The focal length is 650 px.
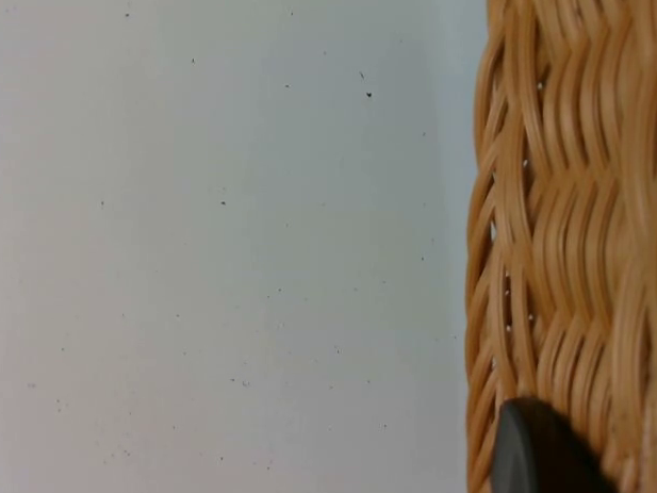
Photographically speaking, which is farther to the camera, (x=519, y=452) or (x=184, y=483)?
(x=184, y=483)

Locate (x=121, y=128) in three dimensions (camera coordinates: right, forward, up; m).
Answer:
(-0.091, 0.291, 0.052)

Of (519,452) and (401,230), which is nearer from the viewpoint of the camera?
(519,452)

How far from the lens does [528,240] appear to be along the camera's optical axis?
0.112 metres

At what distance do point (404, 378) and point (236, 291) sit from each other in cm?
9.5

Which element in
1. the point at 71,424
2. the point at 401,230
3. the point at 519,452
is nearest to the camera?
the point at 519,452

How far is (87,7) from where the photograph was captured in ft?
0.959

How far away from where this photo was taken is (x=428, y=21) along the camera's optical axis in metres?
0.347

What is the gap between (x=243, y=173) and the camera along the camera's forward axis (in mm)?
306

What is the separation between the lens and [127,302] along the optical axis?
0.284m

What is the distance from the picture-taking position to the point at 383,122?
33.3 centimetres

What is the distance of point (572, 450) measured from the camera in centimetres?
9.2

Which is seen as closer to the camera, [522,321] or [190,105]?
[522,321]

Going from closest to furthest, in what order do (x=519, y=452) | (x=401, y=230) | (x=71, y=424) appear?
(x=519, y=452)
(x=71, y=424)
(x=401, y=230)

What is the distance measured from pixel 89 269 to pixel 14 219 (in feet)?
0.116

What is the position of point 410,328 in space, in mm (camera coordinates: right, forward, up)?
(41, 328, -41)

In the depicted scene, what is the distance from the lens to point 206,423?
11.42 inches

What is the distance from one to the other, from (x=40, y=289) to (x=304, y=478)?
14.3 cm

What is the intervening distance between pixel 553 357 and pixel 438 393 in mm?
231

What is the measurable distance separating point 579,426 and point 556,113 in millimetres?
50

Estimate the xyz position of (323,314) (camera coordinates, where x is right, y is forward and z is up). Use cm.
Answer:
(-0.3, 31.4, -3.3)

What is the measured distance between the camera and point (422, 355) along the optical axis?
32.9cm

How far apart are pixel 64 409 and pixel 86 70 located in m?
0.145
